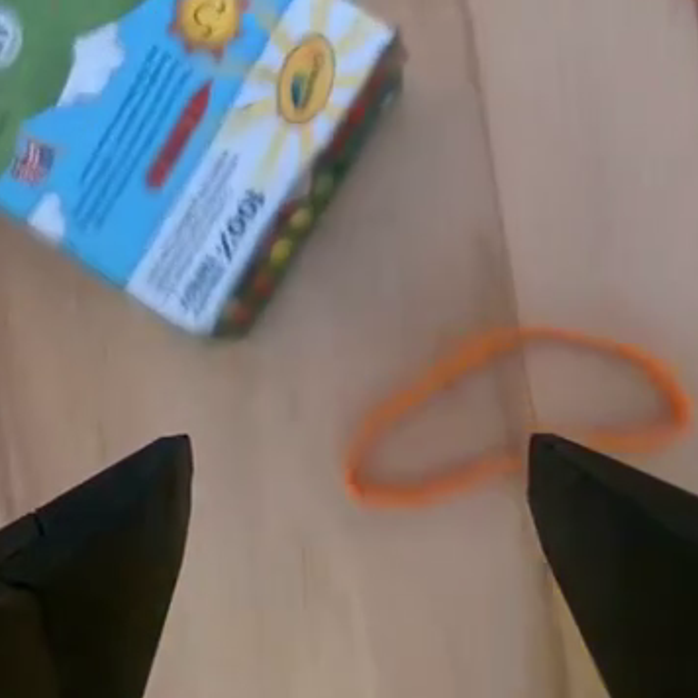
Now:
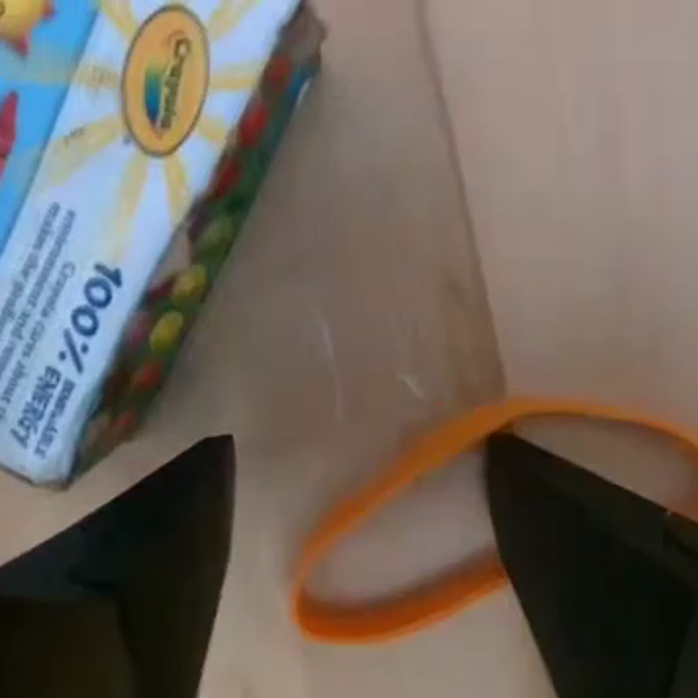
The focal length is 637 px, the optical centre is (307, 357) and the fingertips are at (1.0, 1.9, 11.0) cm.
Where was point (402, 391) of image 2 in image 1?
[441, 314]
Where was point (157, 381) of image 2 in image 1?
[269, 289]
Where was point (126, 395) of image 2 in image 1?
[250, 292]
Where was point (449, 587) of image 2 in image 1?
[468, 472]
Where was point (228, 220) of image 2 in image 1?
[331, 179]
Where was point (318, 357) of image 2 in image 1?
[382, 285]
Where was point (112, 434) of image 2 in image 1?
[238, 319]
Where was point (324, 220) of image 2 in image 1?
[395, 189]
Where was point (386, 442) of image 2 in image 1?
[426, 353]
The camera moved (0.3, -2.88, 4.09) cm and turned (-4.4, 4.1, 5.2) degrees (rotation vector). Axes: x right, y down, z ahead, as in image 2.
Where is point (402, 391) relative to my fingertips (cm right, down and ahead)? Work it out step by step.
Match in image 1: (441, 314)
Lens distortion: small
With the camera's turn undone = (441, 314) rotated by (4.4, -4.1, -5.2) degrees = (388, 255)
Parallax in y = 255 - 391 = -136 px
Pixels from centre = 255 - 357 = -102 px
Depth = (focal length * move down - pixels from centre * move ahead) / parallax = (637 * (-2.88) - (-102) * 4.09) / (-136) = (-1834.56 - (-417.18)) / (-136) = -1417.38 / (-136) = 10.4 cm
Right of the camera = (x - centre x) * depth / focal length = (402 - 307) * 10.4 / 637 = 1.6 cm
Down from the camera = (y - centre y) * depth / focal length = (391 - 357) * 10.4 / 637 = 0.6 cm
From the fingertips = (right, down, depth) - fingertips = (1.6, 0.6, 10.4) - (1.0, 1.9, 11.0) = (0.6, -1.3, -0.6) cm
Between the fingers? maybe
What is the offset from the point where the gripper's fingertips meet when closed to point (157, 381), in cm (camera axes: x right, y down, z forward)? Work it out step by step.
Match in image 1: (269, 289)
Lens distortion: small
With the camera's turn undone = (269, 289) rotated by (4.4, -4.1, -5.2) degrees = (214, 244)
Parallax in y = 244 - 381 = -137 px
Pixels from centre = 244 - 357 = -113 px
Depth = (focal length * move down - pixels from centre * move ahead) / parallax = (637 * (-2.88) - (-113) * 4.09) / (-137) = (-1834.56 - (-462.17)) / (-137) = -1372.39 / (-137) = 10.0 cm
Right of the camera = (x - centre x) * depth / focal length = (157 - 307) * 10.0 / 637 = -2.4 cm
Down from the camera = (y - centre y) * depth / focal length = (381 - 357) * 10.0 / 637 = 0.4 cm
From the fingertips = (right, down, depth) - fingertips = (-2.4, 0.4, 10.0) - (1.0, 1.9, 11.0) = (-3.4, -1.5, -1.0) cm
Between the fingers? maybe
